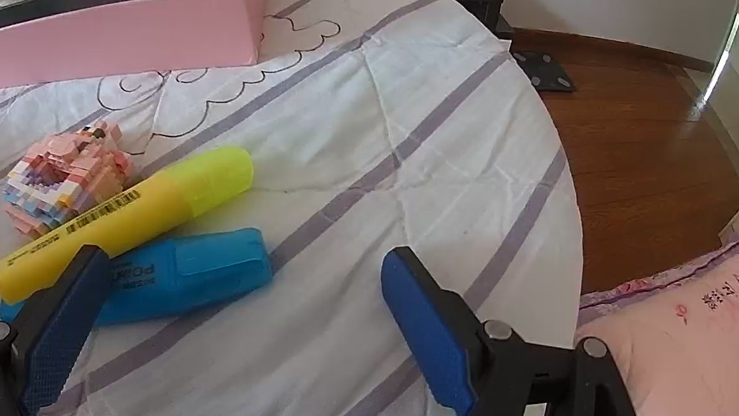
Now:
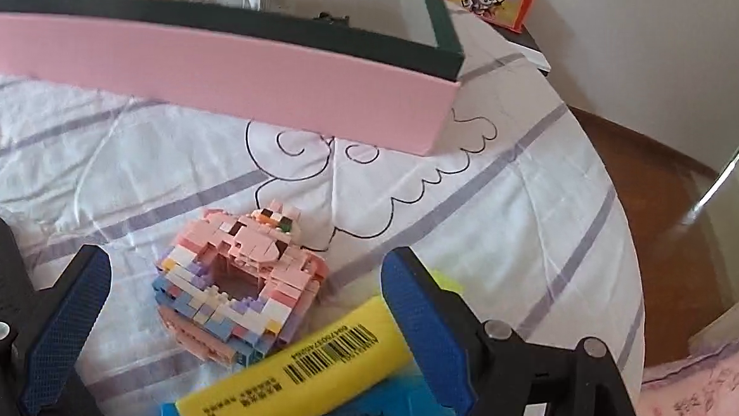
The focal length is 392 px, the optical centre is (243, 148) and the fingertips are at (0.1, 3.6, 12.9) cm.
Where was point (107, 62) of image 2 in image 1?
[5, 64]
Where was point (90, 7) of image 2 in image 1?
out of view
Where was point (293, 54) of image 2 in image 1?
[114, 10]
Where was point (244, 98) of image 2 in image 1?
[98, 60]
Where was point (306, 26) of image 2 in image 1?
out of view
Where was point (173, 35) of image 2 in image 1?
[37, 25]
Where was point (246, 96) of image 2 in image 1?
[98, 58]
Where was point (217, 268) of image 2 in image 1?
[47, 174]
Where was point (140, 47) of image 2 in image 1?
[18, 44]
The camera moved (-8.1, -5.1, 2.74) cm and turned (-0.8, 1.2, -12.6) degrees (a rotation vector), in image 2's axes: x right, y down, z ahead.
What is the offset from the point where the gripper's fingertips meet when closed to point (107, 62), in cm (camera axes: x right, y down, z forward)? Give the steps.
In image 1: (5, 64)
Lens distortion: too large to triangulate
Estimated depth ≈ 19.4 cm
Right of the camera ≈ -7.2 cm
Down from the camera ≈ -4.5 cm
From the fingertips = (right, down, depth) - fingertips = (-7.2, -4.5, 19.4) - (0.1, 3.6, 12.9) = (-7.3, -8.1, 6.5) cm
Between the fingers? no
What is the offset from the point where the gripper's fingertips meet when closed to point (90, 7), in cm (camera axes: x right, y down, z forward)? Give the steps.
In image 1: out of view, so can't triangulate
Estimated depth ≈ 17.3 cm
Right of the camera ≈ -7.5 cm
Down from the camera ≈ -6.9 cm
From the fingertips = (right, down, depth) - fingertips = (-7.5, -6.9, 17.3) - (0.1, 3.6, 12.9) = (-7.6, -10.5, 4.4) cm
Between the fingers? no
